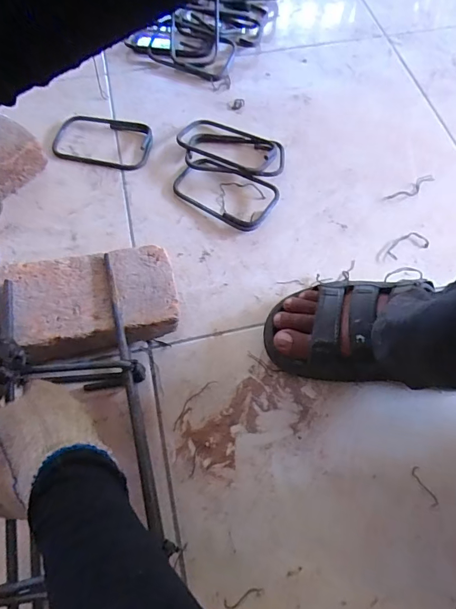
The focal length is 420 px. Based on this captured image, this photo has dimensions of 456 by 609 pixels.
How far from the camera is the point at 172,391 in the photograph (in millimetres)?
464

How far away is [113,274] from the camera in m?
0.458

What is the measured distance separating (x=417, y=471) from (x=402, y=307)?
0.590 ft

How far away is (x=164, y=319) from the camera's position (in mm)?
441

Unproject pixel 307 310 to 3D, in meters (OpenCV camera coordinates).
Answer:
(0.089, 0.007, 0.468)

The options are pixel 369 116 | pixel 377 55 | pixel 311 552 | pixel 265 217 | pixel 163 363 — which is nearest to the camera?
pixel 311 552

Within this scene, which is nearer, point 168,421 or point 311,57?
point 168,421

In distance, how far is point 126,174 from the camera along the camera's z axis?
1.976 feet

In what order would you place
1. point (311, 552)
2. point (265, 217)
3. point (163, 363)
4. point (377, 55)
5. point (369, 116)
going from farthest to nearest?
point (377, 55) → point (369, 116) → point (265, 217) → point (163, 363) → point (311, 552)

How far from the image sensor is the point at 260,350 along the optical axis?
48.2 cm

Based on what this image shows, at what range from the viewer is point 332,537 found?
0.406m

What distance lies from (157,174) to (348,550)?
51.4 cm

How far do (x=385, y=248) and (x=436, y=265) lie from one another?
0.223 ft

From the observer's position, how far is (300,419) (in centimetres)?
45.3

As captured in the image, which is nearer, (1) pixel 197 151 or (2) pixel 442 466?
(2) pixel 442 466

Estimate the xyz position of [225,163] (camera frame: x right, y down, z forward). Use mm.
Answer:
(-4, -197, 587)

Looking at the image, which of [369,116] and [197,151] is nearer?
[197,151]

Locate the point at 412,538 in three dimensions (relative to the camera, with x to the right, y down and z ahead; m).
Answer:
(0.178, 0.226, 0.406)

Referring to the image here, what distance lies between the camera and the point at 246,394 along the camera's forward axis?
1.525 ft

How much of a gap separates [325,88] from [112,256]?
1.573 ft

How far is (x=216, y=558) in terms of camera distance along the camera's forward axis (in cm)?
39.6

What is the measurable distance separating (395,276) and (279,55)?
458 millimetres
